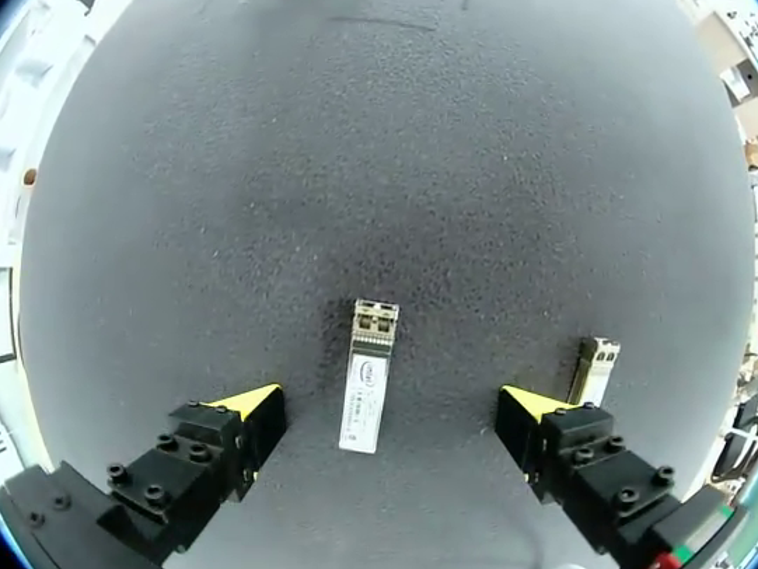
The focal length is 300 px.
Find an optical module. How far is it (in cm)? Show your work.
Position in the image: (367, 395)
Edge pixels: (346, 373), (386, 379)
Apparent size = √((386 − 346)² + (379 − 373)²) = 40 px
True size ≈ 1.4 cm
Distance from the camera = focal length × true size ÷ apparent size = 300 × 1.4 ÷ 40 = 10.5 cm
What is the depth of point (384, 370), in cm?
9.7
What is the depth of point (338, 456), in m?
0.106
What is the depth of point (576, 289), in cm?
10.4
